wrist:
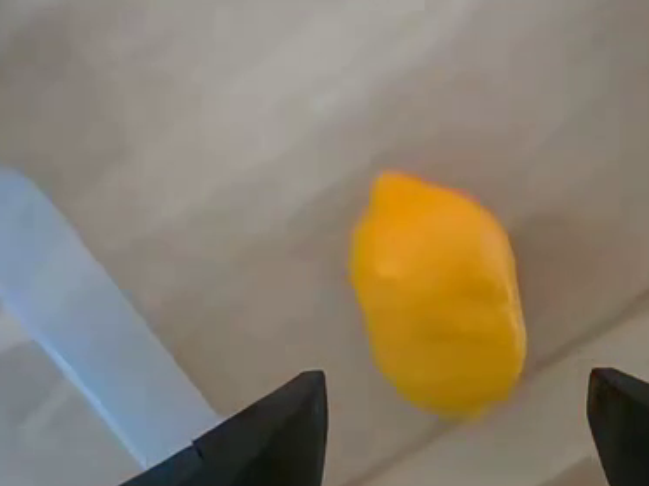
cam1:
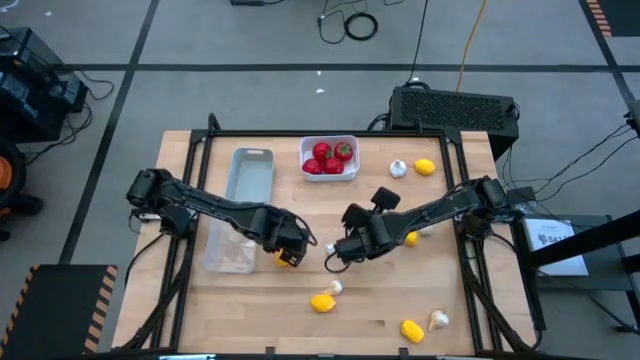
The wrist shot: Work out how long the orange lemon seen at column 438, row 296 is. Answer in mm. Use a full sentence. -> At full length, the orange lemon seen at column 438, row 296 measures close to 72 millimetres.
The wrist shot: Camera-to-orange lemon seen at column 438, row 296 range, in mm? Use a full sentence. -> The range from the camera to the orange lemon seen at column 438, row 296 is 151 millimetres.
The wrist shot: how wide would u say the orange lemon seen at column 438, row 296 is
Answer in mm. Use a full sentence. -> A grasp on the orange lemon seen at column 438, row 296 requires a jaw opening of about 45 millimetres.
